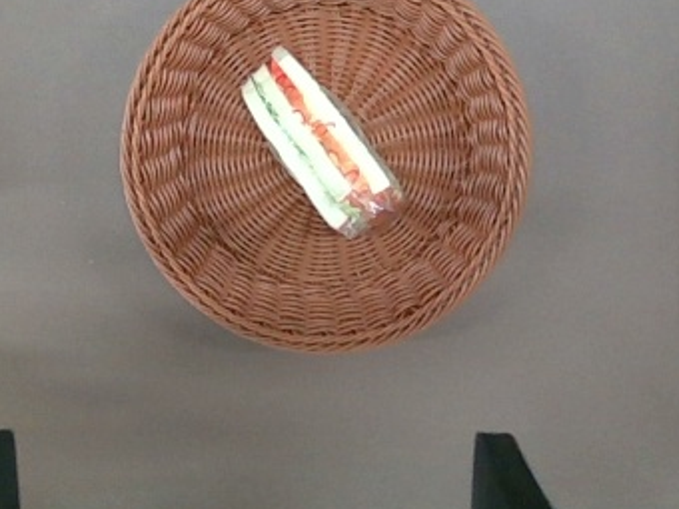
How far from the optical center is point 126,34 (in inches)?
22.81

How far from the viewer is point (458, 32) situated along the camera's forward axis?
0.538 m

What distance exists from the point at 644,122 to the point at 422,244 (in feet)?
0.647

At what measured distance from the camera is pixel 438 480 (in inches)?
26.68

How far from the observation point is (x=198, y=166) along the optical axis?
59.5 cm

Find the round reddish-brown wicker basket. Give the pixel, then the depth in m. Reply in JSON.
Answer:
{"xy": [190, 206], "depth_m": 0.597}

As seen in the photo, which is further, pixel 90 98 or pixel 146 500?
pixel 146 500

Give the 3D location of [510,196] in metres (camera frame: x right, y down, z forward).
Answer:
(0.122, -0.042, 0.560)

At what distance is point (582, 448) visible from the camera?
2.208ft

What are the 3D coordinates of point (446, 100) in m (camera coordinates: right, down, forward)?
(0.081, -0.117, 0.585)

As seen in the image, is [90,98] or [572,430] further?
[572,430]

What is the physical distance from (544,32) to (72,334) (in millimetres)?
448

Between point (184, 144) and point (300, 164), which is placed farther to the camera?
point (184, 144)

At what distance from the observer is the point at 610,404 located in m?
0.664

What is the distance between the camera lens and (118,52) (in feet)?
1.911

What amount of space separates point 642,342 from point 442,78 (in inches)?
10.82

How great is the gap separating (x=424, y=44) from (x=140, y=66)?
20.9 cm

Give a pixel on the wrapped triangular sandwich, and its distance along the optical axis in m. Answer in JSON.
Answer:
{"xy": [318, 142], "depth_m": 0.503}

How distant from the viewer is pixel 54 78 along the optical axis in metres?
0.587
